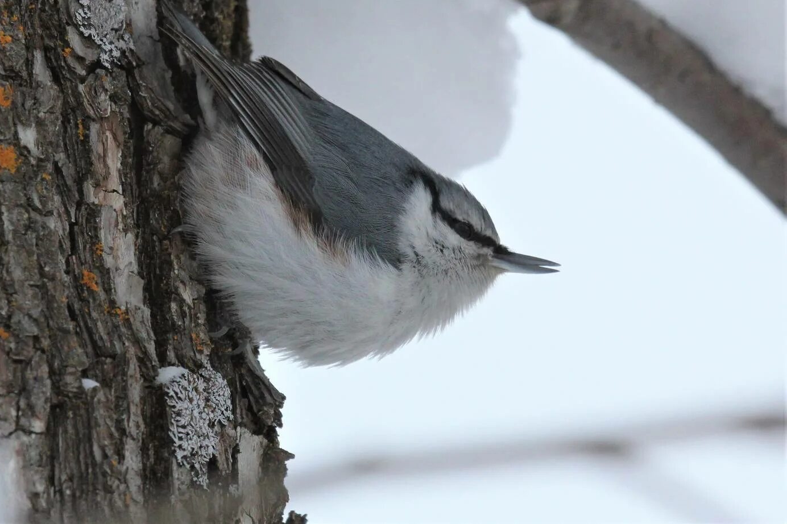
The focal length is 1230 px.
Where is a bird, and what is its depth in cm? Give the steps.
Location: (324, 216)
Endpoints: (160, 28), (447, 322)
Size in pixels = √((447 − 160)² + (322 − 28)²) = 411 px
True size ≈ 10.3 cm
Depth = focal length × true size ÷ size in pixels = 1230 × 10.3 ÷ 411 = 30.8 cm
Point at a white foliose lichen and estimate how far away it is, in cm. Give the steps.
Location: (195, 415)
Endpoints: (192, 371), (201, 485)
Size in pixels = √((201 − 192)² + (485 − 371)²) = 114 px
True size ≈ 2.6 cm
Depth = focal length × true size ÷ size in pixels = 1230 × 2.6 ÷ 114 = 28.1 cm
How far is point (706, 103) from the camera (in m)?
0.384
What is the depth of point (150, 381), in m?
0.270
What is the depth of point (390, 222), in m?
0.313
